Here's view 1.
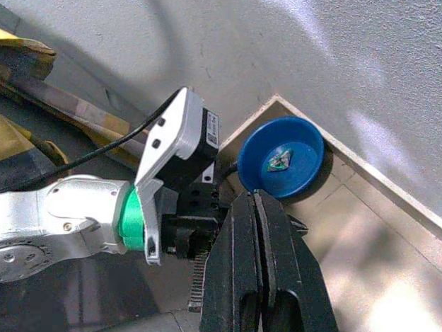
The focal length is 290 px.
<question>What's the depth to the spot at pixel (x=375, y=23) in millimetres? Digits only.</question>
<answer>288</answer>
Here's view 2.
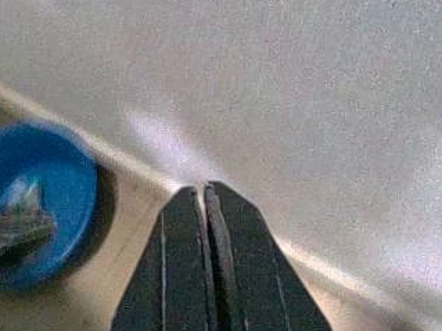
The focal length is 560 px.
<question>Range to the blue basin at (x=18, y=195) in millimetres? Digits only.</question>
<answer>926</answer>
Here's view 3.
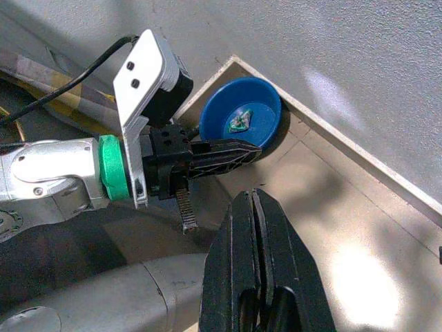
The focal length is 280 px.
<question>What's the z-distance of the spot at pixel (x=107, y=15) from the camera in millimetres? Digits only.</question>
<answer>669</answer>
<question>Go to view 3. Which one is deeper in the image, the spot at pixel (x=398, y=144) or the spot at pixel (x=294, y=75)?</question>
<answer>spot at pixel (x=294, y=75)</answer>
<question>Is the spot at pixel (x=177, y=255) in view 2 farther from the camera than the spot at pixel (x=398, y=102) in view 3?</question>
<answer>No</answer>
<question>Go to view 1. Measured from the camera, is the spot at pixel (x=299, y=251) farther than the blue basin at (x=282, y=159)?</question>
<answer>No</answer>
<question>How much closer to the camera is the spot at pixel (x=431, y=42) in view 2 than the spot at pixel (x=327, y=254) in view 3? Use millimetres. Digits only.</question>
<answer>457</answer>
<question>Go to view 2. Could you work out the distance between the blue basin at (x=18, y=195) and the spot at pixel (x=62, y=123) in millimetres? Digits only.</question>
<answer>160</answer>
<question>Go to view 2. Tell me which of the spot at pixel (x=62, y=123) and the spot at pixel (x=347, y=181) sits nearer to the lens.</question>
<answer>spot at pixel (x=347, y=181)</answer>
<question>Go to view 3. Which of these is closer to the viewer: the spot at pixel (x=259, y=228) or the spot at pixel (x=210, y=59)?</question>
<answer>spot at pixel (x=259, y=228)</answer>
